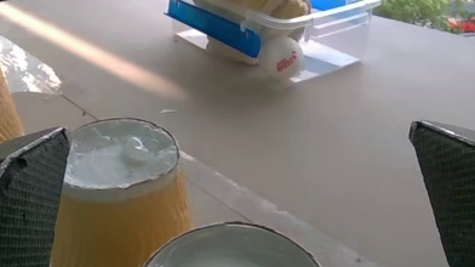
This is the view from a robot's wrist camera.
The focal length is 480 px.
Query: Quick one: is the white ball at pixel column 281, row 57 under 0.8 in wide?
Result: no
